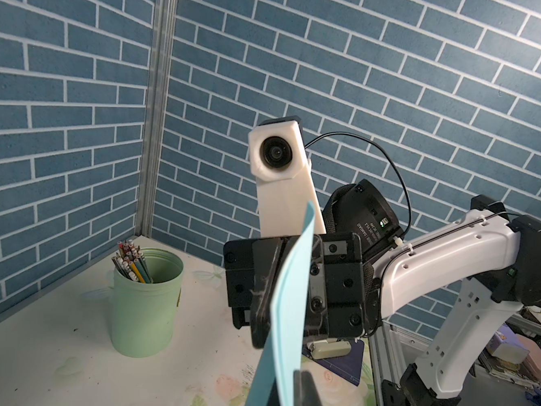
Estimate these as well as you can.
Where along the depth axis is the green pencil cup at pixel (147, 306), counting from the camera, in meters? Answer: ~0.455 meters
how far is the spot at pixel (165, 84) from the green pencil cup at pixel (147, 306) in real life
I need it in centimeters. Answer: ~50.4 centimeters
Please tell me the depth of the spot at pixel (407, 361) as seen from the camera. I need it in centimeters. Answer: ~64.6 centimeters
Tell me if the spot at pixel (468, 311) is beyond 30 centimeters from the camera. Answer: yes
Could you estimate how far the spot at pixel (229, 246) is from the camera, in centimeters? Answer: ~20.6 centimeters
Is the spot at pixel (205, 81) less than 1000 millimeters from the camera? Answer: yes
